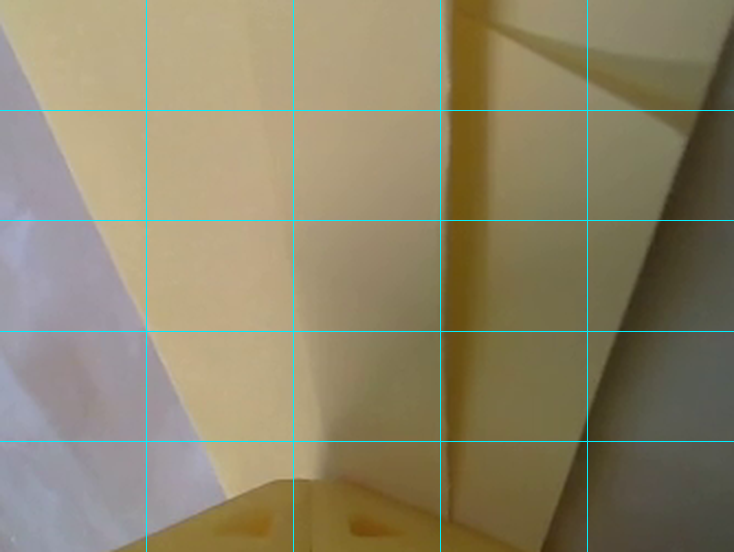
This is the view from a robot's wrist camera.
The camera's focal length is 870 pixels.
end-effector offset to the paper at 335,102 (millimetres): 1 right, 46 up and 7 forward
